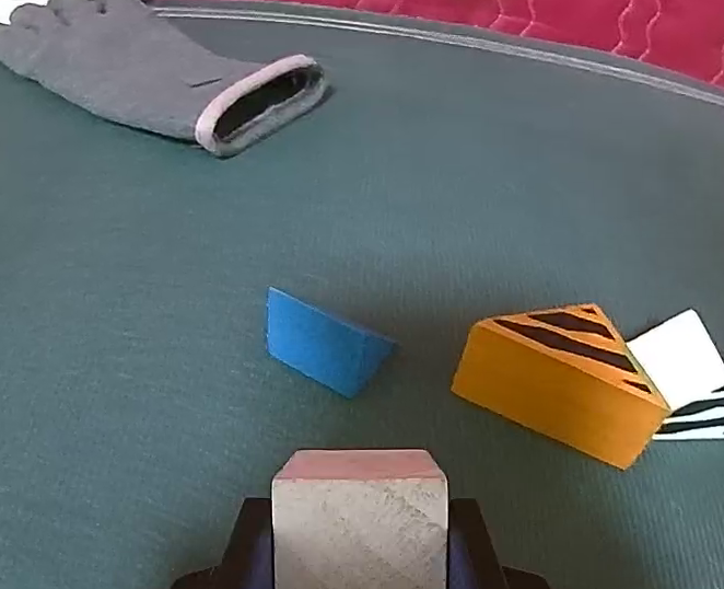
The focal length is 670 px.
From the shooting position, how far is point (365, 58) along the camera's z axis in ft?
1.230

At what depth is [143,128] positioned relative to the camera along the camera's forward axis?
0.891ft

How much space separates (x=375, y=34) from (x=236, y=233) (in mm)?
228

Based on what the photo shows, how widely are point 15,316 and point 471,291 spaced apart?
15.2 cm

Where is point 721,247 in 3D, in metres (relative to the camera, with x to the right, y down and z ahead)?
(0.168, -0.024, 0.283)

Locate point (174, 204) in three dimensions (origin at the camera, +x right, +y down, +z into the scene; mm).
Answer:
(-71, -35, 247)

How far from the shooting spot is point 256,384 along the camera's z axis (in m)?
0.187

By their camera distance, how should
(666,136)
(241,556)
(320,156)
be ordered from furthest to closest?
(666,136)
(320,156)
(241,556)

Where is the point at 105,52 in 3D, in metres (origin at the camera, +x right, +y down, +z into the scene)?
(-0.126, -0.121, 0.302)

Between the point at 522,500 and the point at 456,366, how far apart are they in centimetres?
4.9

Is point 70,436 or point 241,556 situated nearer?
point 241,556

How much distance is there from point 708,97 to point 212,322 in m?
0.419

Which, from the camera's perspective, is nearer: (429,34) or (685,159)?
(685,159)

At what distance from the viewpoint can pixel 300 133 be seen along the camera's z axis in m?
0.298

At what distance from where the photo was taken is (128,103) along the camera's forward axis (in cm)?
27.3

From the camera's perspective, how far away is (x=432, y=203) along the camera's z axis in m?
0.269

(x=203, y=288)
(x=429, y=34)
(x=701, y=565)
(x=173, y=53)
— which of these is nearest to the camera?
(x=701, y=565)

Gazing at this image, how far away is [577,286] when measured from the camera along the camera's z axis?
24.2 cm

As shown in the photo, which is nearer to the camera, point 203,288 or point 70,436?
point 70,436

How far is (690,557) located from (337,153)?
0.210 meters

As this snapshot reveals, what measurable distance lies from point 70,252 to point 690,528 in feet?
0.714

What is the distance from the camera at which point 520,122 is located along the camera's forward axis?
34.1cm

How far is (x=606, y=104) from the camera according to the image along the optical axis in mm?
385
